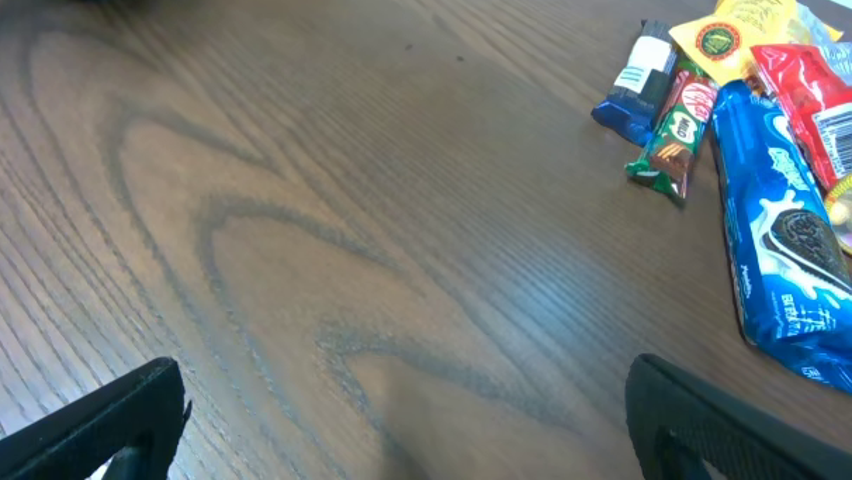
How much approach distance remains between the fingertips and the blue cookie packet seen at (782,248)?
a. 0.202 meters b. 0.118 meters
b
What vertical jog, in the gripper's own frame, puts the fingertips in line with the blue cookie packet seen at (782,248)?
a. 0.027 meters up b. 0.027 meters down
b
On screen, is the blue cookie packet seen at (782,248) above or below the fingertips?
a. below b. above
b
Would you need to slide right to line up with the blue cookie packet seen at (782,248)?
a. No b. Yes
b
